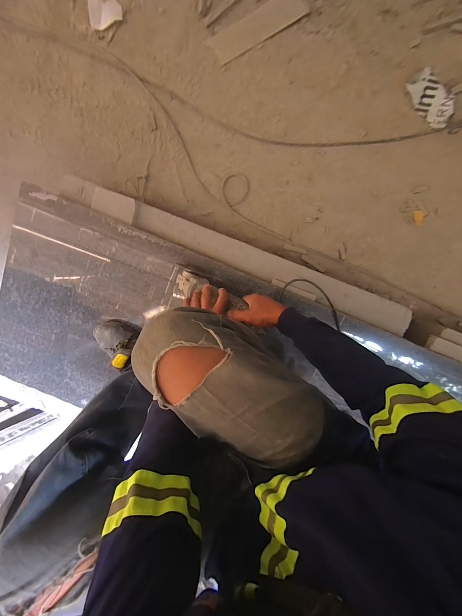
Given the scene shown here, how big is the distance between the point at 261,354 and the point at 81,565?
0.35 metres

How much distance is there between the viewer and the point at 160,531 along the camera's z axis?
257 mm

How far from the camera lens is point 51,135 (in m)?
0.82

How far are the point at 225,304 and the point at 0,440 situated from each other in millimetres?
1189

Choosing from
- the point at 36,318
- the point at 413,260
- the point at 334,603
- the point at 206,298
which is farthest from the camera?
the point at 413,260

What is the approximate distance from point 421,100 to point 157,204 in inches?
36.56

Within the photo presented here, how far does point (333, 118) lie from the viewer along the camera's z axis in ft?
2.47

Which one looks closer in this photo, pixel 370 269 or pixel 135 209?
pixel 135 209

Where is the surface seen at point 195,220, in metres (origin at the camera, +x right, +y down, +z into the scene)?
(-0.132, -0.323, 0.841)

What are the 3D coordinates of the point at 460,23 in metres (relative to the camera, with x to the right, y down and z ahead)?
(0.685, -0.849, 0.682)

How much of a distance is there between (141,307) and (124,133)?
0.63 m

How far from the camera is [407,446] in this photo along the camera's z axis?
0.25 meters

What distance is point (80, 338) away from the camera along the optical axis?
2.459 feet

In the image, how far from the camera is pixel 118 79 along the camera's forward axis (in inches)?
30.48

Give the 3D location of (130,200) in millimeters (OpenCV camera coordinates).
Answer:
(-302, -324, 689)

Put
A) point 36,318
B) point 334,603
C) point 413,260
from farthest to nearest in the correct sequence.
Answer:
point 413,260 → point 36,318 → point 334,603

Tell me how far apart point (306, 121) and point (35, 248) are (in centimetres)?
95.9

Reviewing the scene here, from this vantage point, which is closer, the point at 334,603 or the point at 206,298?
the point at 334,603

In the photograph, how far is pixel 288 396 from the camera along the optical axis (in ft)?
1.13

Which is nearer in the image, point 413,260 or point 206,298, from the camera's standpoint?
point 206,298

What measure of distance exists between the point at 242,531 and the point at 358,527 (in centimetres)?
18.8

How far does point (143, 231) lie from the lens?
2.257ft

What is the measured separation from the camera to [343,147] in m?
0.76
